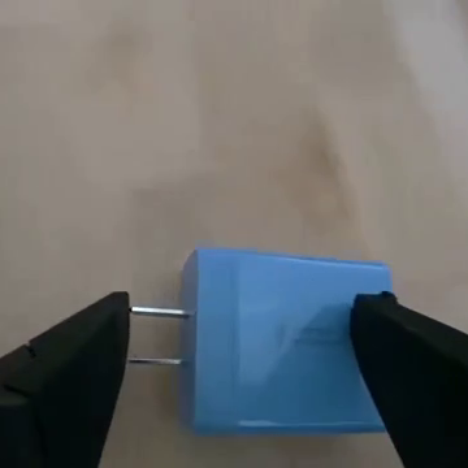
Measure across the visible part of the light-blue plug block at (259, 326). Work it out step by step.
Real size: about 4.3 cm
Edge pixels: (254, 433), (263, 252)
Size in the image = sqrt((263 - 254)^2 + (433 - 252)^2) = 181 px
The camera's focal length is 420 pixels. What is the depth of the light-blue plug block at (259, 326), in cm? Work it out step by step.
Depth = focal length * real size / size in the image = 420 * 4.3 / 181 = 10.0 cm
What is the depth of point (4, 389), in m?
0.059
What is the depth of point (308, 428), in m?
0.100
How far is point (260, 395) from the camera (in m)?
0.099
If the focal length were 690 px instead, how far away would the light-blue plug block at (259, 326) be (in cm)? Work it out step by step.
Depth = focal length * real size / size in the image = 690 * 4.3 / 181 = 16.4 cm
